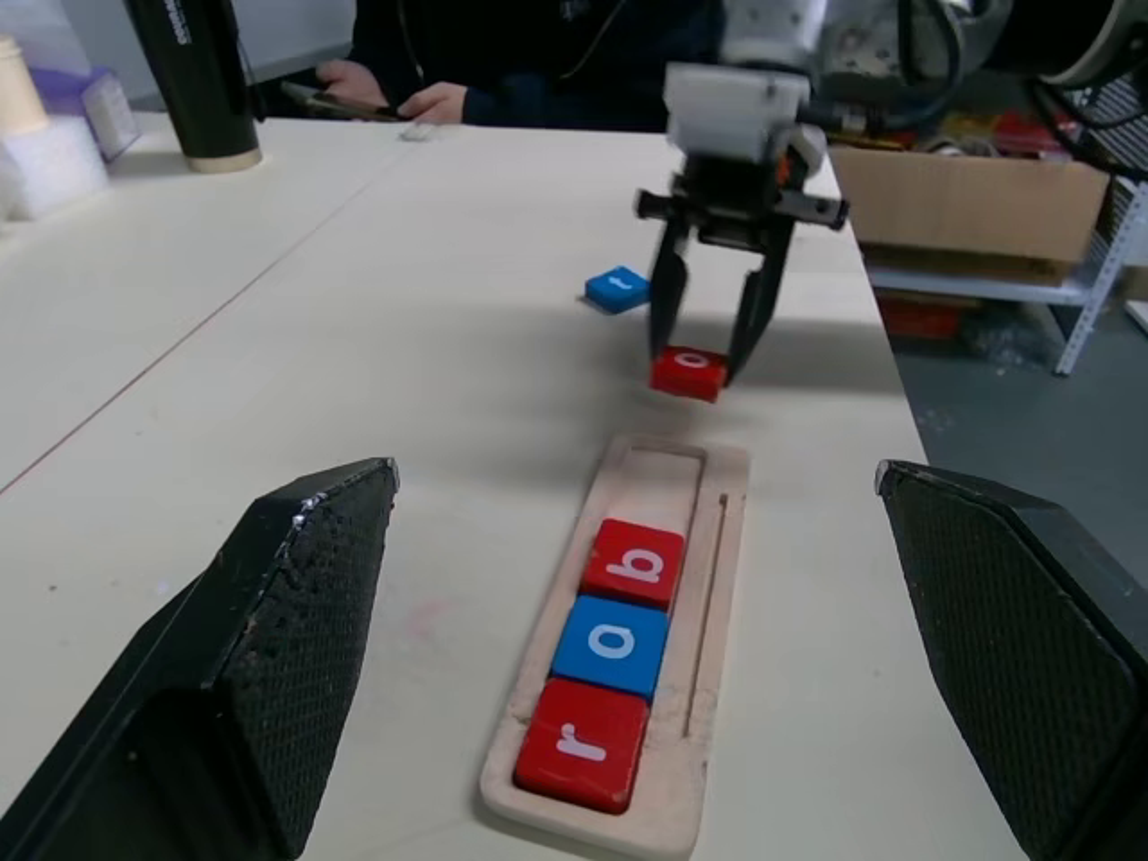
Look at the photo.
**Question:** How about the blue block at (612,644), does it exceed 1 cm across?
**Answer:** Yes.

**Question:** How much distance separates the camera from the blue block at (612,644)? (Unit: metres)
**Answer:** Approx. 0.228 m.

